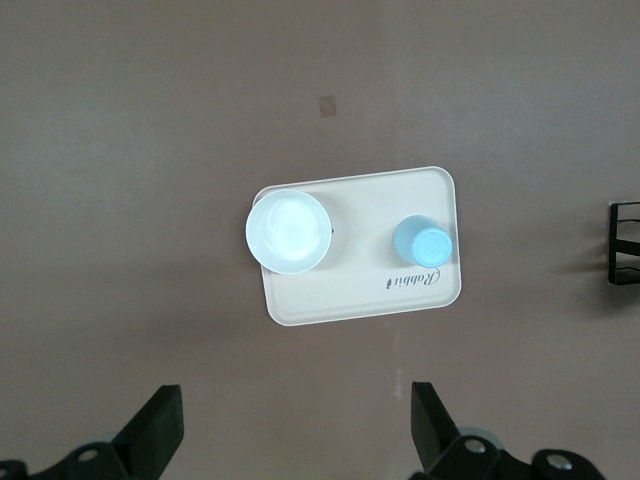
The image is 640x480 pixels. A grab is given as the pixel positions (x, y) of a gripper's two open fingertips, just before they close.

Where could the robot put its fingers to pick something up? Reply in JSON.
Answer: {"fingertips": [[409, 268], [436, 218]]}

